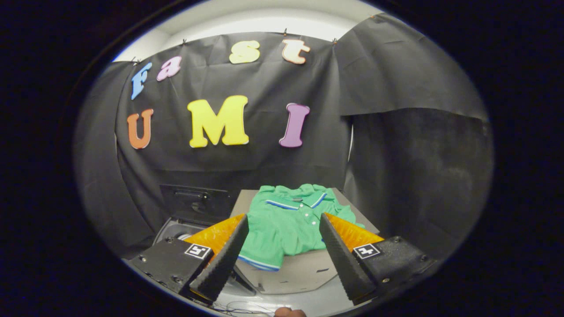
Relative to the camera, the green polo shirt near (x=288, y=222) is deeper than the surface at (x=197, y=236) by 21.2 centimetres.
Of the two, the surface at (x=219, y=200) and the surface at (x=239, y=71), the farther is the surface at (x=239, y=71).
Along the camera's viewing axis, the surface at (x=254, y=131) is 76.6 centimetres out.
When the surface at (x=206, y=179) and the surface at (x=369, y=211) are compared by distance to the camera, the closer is the surface at (x=369, y=211).
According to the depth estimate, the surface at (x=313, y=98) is 77.3 centimetres from the camera.
